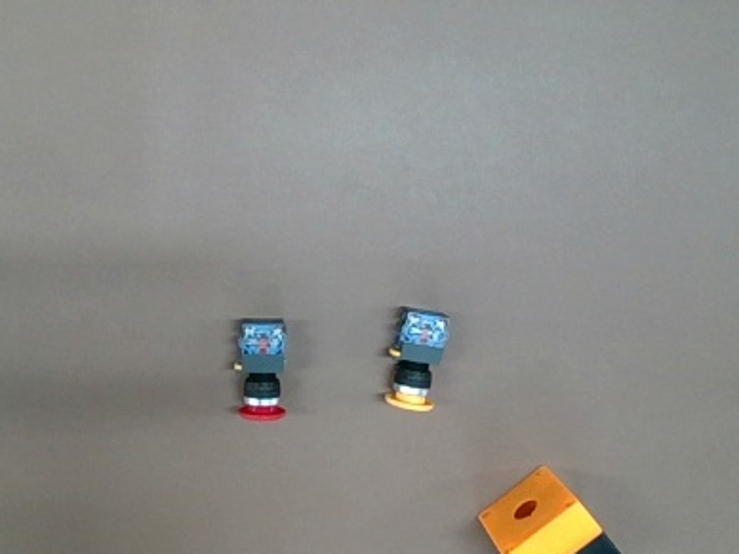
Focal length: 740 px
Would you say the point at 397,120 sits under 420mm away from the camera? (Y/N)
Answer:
N
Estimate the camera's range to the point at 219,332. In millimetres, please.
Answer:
I'd estimate 573mm.
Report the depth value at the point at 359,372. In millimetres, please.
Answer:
591mm from the camera.
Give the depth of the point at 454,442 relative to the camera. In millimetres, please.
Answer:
Looks like 609mm.
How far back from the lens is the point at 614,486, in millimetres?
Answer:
Somewhere near 631mm.
